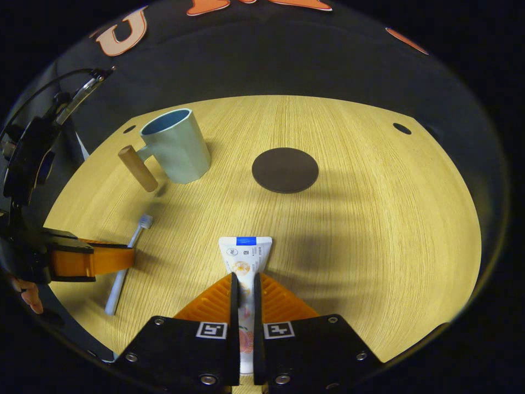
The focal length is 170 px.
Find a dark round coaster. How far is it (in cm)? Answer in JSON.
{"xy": [285, 169], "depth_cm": 27.1}
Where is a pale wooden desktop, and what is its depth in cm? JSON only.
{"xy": [356, 219], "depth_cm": 20.5}
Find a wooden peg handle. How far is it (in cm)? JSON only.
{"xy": [138, 168], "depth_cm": 21.3}
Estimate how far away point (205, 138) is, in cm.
36.4
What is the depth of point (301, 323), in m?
0.06
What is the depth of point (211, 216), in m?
0.24
